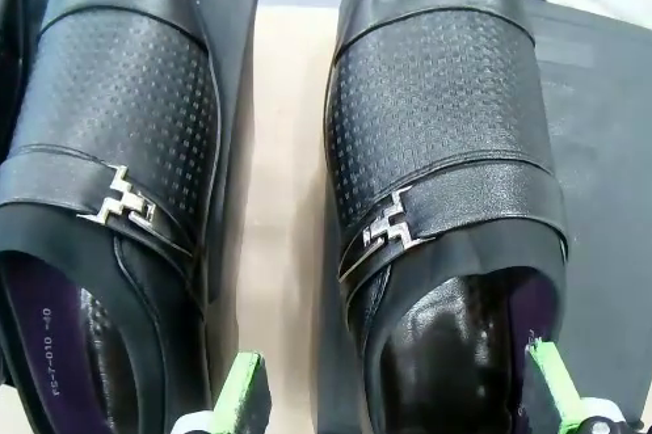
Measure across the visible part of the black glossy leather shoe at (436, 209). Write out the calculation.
Physical span ~ 8.4 cm
Opposite edges: (338, 220), (560, 197)
Span in pixels = sqrt((560 - 338)**2 + (220 - 197)**2) = 223 px
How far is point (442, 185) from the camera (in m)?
0.155
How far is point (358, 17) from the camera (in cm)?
19.7
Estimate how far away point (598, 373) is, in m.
0.257
